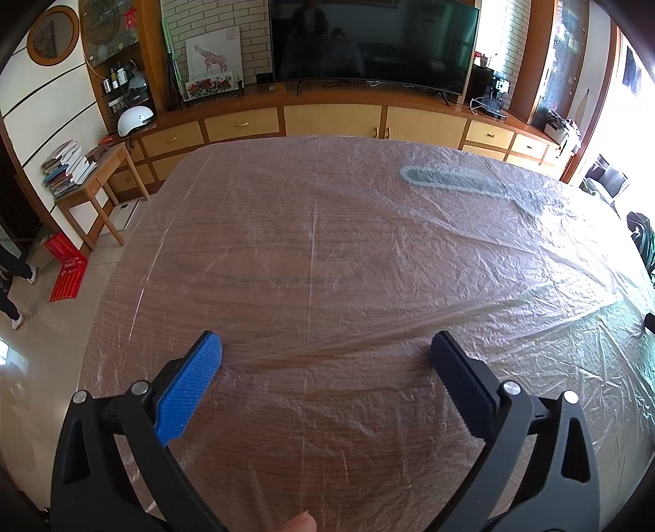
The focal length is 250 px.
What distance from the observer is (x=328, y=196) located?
168mm

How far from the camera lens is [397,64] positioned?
110.0 centimetres

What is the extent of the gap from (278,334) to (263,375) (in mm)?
21

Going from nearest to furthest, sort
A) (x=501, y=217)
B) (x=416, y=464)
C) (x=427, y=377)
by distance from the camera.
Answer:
(x=416, y=464)
(x=427, y=377)
(x=501, y=217)

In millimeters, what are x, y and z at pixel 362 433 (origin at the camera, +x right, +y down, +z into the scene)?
(16, 68, 86)

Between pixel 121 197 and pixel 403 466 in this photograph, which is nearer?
pixel 403 466

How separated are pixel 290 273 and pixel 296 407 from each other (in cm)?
6.8

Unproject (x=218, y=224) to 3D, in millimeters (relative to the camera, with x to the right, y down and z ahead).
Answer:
(-70, -28, 154)

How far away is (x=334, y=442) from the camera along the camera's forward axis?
84 mm

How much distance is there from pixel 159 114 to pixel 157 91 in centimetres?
18.3

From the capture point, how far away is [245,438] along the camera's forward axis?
84 mm

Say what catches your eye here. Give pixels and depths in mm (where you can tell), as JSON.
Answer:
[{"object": "grey-blue strip", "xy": [450, 180], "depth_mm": 187}, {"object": "thin clear plastic sheet", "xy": [369, 254]}, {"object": "large TV", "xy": [373, 41]}, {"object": "red bag", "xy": [66, 270]}, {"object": "long wooden cabinet", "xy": [328, 119], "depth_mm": 1235}]

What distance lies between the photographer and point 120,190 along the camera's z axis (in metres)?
1.355

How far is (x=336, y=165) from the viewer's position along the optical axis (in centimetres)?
19.2

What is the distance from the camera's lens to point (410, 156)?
20.7 centimetres

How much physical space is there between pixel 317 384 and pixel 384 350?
1.34 inches

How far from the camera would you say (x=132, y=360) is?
0.323 feet

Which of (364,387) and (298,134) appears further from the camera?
(298,134)
